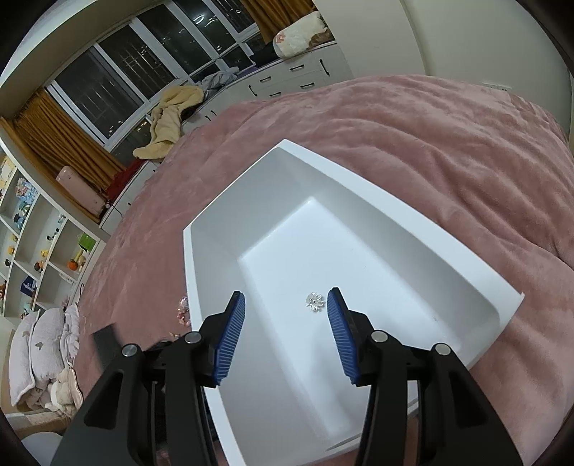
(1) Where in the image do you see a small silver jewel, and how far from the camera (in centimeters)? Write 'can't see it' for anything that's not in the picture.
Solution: (315, 302), 22.9 centimeters
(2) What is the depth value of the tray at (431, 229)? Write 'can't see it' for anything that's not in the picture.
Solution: About 10.1 centimeters.
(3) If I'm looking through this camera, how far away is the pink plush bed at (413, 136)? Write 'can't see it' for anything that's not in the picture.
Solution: About 25.5 centimeters from the camera.
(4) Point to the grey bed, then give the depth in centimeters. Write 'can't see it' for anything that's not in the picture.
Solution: can't see it
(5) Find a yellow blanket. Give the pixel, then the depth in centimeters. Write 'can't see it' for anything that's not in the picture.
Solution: (169, 122), 158.9 centimeters
